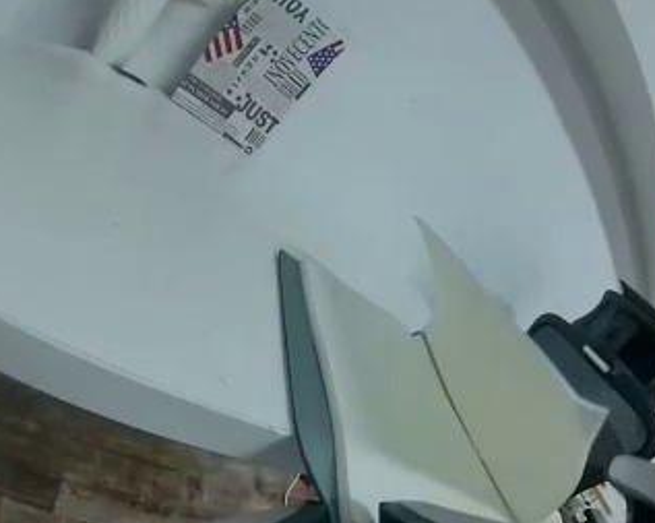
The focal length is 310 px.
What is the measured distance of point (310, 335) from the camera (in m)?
0.156

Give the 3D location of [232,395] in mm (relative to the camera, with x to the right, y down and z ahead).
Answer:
(-33, 44, 97)

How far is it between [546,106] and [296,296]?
818 mm

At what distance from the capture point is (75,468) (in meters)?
0.524

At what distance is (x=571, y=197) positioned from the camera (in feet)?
2.514

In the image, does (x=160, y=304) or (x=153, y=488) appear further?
(x=153, y=488)

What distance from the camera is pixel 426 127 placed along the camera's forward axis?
0.645m

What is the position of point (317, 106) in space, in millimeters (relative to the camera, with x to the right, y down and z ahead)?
(-22, -296, 598)

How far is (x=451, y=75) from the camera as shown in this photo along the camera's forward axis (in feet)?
1.983

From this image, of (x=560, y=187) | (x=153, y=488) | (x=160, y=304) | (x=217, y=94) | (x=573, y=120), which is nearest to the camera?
(x=160, y=304)

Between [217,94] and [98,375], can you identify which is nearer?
[98,375]

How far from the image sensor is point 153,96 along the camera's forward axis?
455 millimetres

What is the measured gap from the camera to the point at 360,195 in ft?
2.242

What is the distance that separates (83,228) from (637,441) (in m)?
0.937

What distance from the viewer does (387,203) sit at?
700mm

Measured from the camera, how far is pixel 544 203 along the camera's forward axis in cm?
76.2

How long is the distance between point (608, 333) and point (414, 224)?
22.21 inches

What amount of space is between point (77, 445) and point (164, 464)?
236mm

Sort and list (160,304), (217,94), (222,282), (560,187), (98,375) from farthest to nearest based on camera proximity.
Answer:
(560,187) → (217,94) → (222,282) → (160,304) → (98,375)

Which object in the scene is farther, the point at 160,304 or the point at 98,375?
the point at 160,304

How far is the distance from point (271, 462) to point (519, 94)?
84.0 centimetres

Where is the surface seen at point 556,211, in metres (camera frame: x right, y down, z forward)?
(0.635, -0.174, 0.778)

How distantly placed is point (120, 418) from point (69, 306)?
0.125 ft
